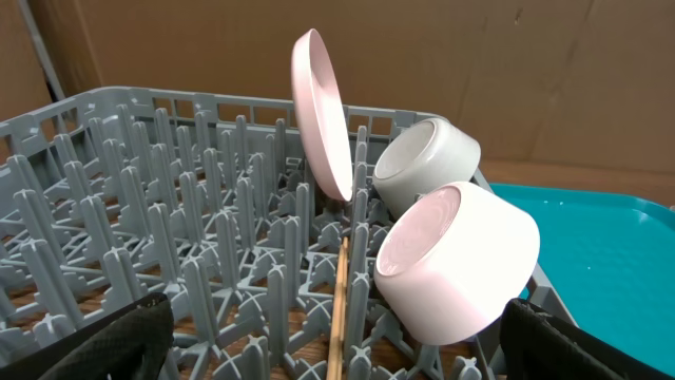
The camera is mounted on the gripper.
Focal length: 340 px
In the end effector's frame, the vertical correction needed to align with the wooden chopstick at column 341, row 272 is 5 inches down.
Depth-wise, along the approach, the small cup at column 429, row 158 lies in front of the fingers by 9 inches.
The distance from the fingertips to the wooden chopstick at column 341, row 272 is 8 inches.
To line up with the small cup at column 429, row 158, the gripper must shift right.
